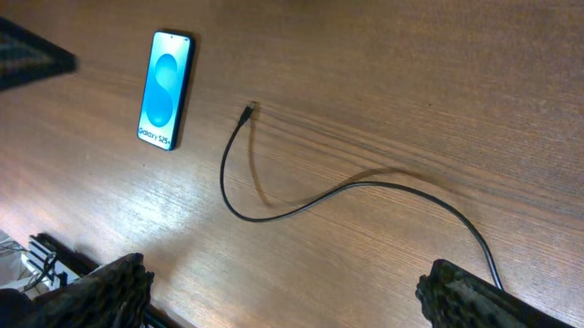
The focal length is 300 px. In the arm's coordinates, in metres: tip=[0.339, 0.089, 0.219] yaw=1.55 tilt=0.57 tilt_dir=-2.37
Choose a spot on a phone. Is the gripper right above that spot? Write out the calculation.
Phone: at (173, 45)
Where the gripper would land: (383, 189)
Gap right in the image: about -0.280 m
Gap up in the image: about 0.184 m
Image right, in the arm's axes = (cos(yaw), sin(yaw)) = (cos(1.55), sin(1.55)) = (0.021, 1.000)
Image up, in the arm's axes = (-sin(yaw), cos(yaw)) = (-1.000, 0.021)
Move = gap right * image right + gap up * image up = -0.280 * (0.021, 1.000) + 0.184 * (-1.000, 0.021) = (-0.190, -0.276) m
Goal = tip + move = (0.339, 0.089) + (-0.190, -0.276) = (0.149, -0.187) m
Distance to move = sqrt((-0.190)^2 + (-0.276)^2) = 0.335 m
Lined up (within 0.02 m)? 0.335 >= 0.02, so no
